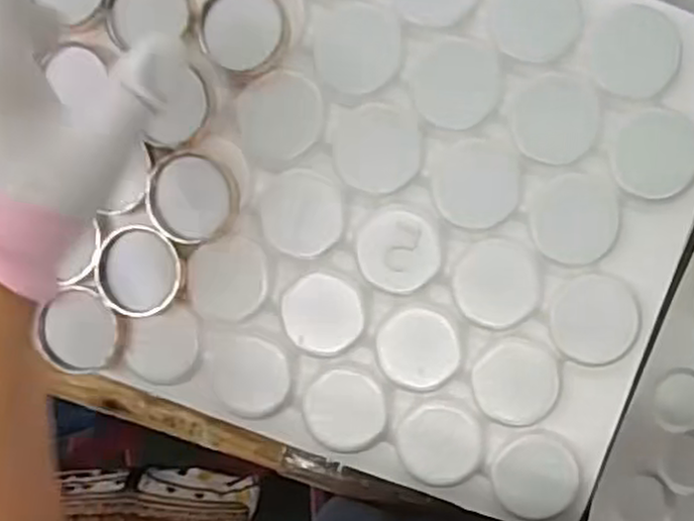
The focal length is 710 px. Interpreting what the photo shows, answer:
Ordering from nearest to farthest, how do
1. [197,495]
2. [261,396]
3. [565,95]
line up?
[565,95] < [261,396] < [197,495]

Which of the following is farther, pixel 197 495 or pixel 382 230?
pixel 197 495

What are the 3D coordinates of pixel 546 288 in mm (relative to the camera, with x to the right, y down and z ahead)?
(110, 15, 378)

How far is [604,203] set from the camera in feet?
1.214

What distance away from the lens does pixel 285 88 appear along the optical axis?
41.3cm

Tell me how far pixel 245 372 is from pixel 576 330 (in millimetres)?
191

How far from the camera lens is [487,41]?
1.269 feet

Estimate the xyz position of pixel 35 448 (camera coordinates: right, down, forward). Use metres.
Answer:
(-0.132, 0.084, 0.341)

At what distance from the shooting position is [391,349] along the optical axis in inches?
15.65

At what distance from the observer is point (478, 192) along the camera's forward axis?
1.269 feet

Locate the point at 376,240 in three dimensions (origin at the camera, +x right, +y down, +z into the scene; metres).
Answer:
(0.019, -0.010, 0.398)

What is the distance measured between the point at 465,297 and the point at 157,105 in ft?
0.580

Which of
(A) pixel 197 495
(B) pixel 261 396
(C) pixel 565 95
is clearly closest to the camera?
(C) pixel 565 95

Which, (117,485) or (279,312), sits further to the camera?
(117,485)

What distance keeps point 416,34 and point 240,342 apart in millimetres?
198

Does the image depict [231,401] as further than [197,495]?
No

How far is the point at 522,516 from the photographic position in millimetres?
383

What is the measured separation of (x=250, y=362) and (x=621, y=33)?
277 mm

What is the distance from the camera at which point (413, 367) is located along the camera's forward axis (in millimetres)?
394

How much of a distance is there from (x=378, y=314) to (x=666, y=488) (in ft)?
1.132

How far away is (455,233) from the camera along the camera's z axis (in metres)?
0.389

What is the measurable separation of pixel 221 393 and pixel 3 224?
16.1cm

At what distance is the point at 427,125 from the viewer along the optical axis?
0.393 metres
